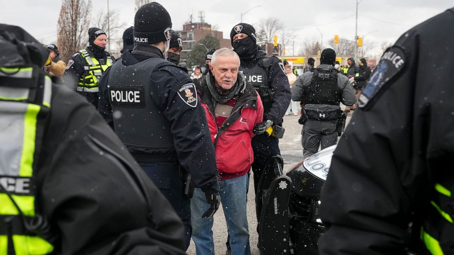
the police officer in black jacket at (162, 115) width estimate (m): 0.47
the black police jacket at (170, 116) distance from lens (m): 3.52
the red winter jacket at (234, 129) depth (m): 4.03
distance between the black tactical pants at (171, 191) and the black police jacket at (170, 116) (m): 0.43
